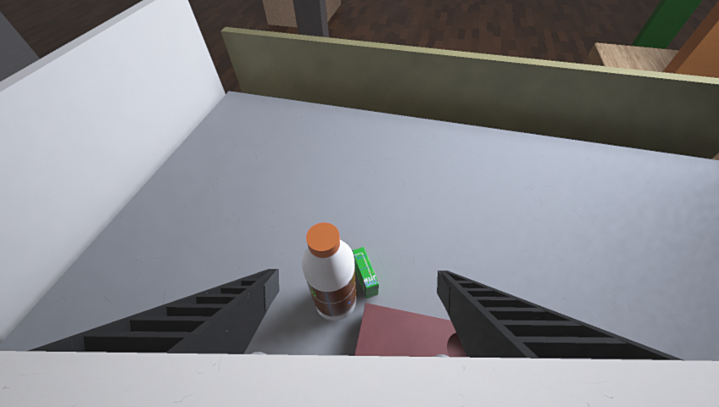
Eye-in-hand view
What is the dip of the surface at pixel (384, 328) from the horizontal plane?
about 0°

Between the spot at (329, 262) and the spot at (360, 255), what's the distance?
about 116 millimeters

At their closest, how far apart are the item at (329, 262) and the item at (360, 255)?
about 10 millimeters

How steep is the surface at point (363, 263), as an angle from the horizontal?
about 1°

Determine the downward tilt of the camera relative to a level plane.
about 52°

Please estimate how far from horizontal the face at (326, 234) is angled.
about 0°

